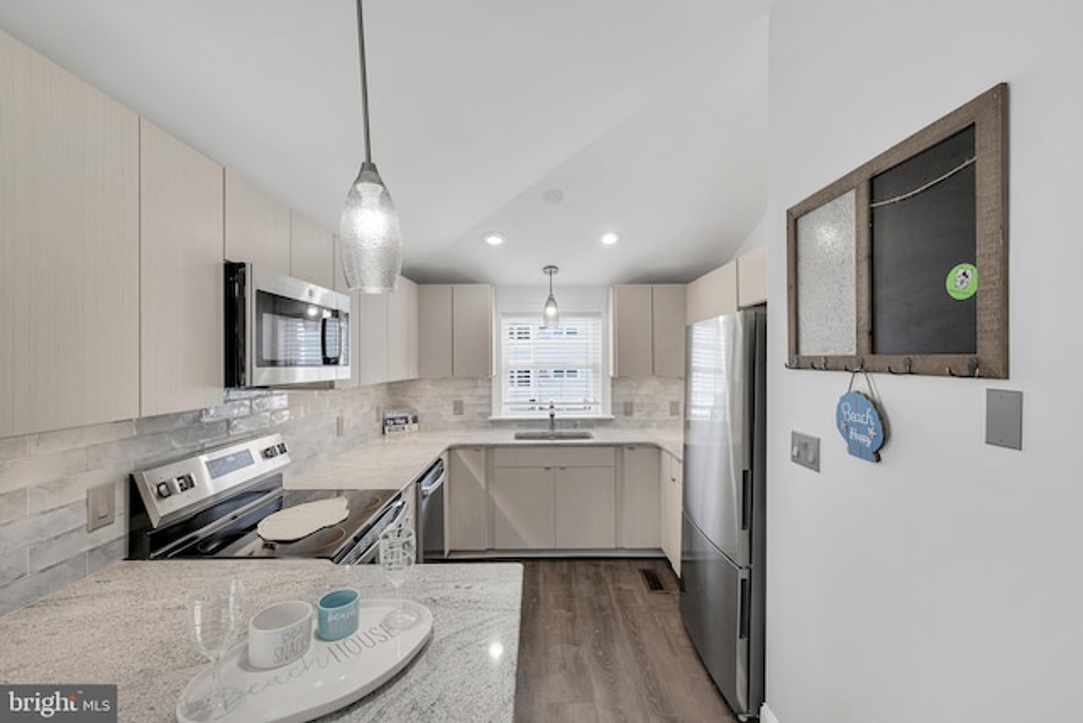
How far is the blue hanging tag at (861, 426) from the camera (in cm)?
129.9
